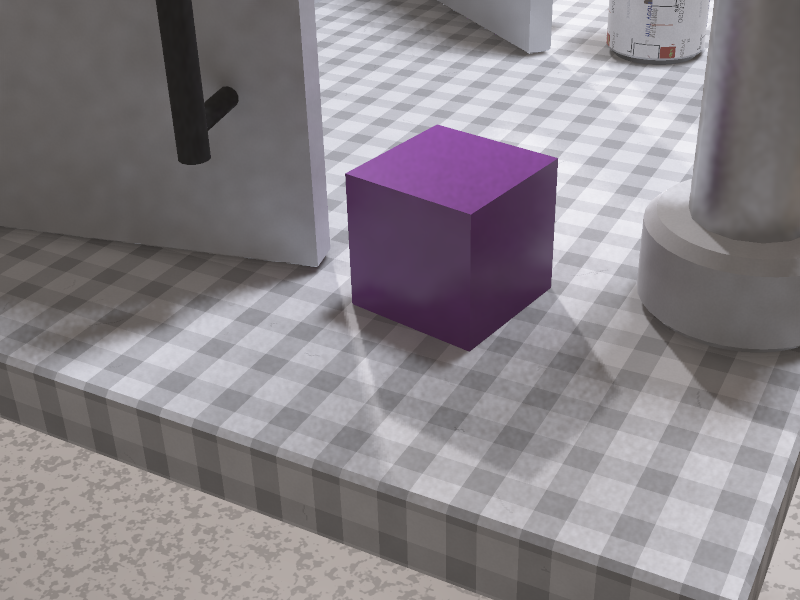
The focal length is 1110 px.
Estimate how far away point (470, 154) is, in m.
0.380
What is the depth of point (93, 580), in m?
1.153
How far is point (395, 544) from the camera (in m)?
0.321
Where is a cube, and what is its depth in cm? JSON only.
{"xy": [451, 233], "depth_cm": 35.0}
